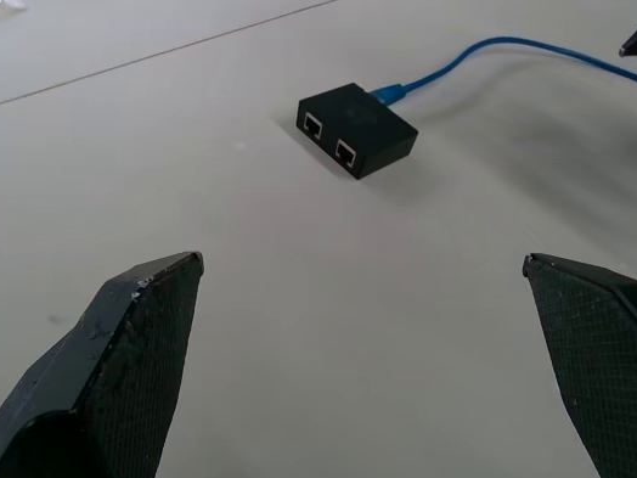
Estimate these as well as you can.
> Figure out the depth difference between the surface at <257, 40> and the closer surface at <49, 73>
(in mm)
65
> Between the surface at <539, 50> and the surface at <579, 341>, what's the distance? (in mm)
391
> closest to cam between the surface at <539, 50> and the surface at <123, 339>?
surface at <123, 339>
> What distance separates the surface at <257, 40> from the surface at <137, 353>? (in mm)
309
